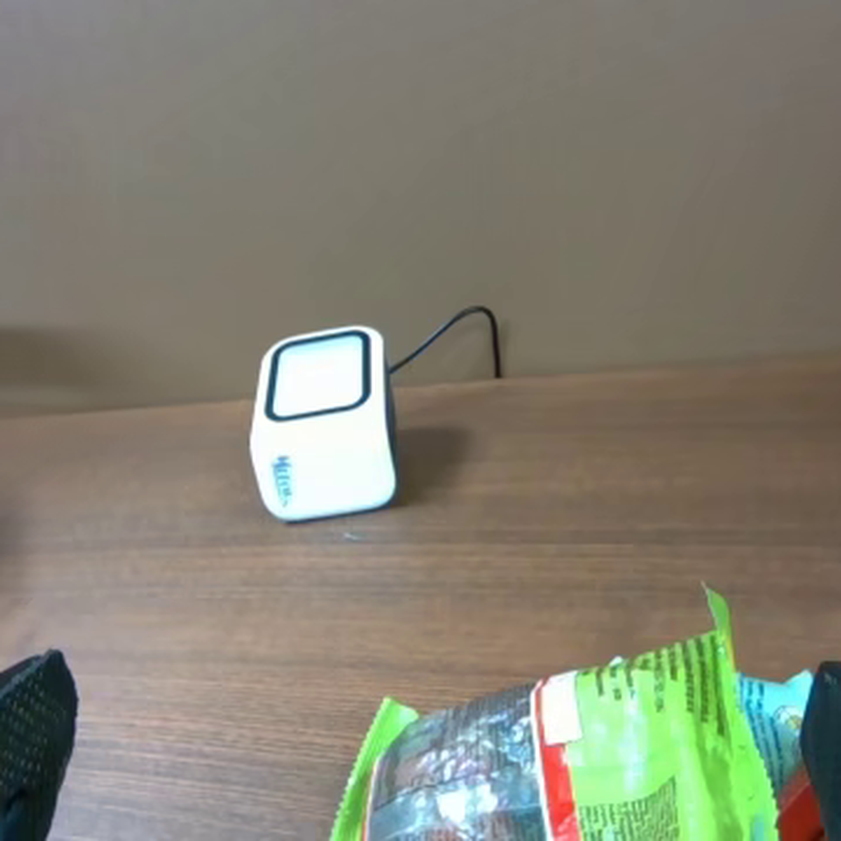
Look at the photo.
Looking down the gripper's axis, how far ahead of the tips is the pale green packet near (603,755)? The forward offset of the pale green packet near (603,755) from the gripper's fingertips along the gripper's axis is 9.4 centimetres.
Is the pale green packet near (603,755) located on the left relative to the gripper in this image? no
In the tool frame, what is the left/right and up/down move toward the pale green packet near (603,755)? To center the pale green packet near (603,755) on the tool axis, the gripper moves 4.9 centimetres to the right and 11.7 centimetres down.
